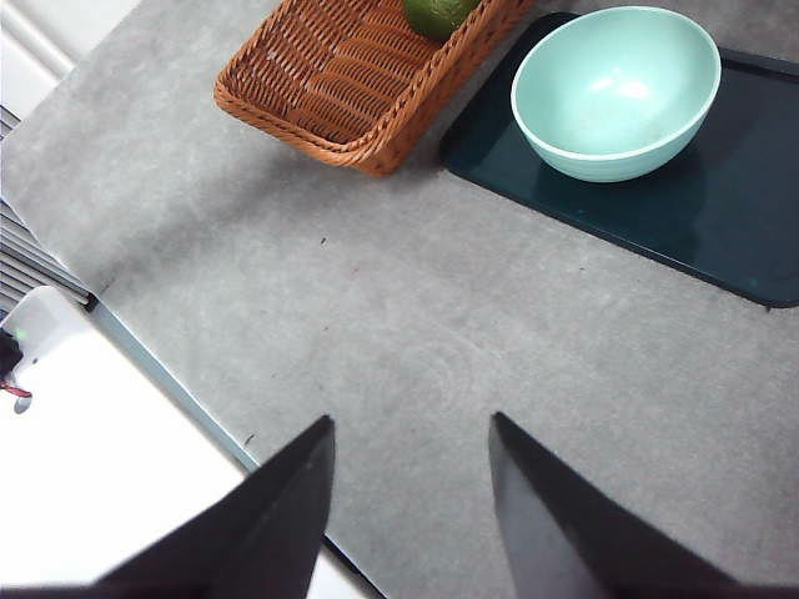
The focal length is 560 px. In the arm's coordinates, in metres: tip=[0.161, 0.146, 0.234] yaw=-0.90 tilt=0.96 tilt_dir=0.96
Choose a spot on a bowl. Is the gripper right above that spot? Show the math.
Bowl: pixel (614, 91)
Spot straight below the gripper: (558, 550)
Gap right in the image ≈ 0.078 m
Gap up in the image ≈ 0.288 m
Image right, in the arm's axes = (cos(yaw), sin(yaw)) = (cos(-0.90), sin(-0.90)) = (0.622, -0.783)
Image up, in the arm's axes = (-sin(yaw), cos(yaw)) = (0.783, 0.622)
Move = gap right × image right + gap up × image up = 0.078 × (0.622, -0.783) + 0.288 × (0.783, 0.622) = (0.274, 0.118) m
Goal = tip + move = (0.161, 0.146) + (0.274, 0.118) = (0.435, 0.264) m
Distance to move = √(0.274² + 0.118²) = 0.298 m
Lined up (within 0.02 m)? 0.298 ≥ 0.02, so no
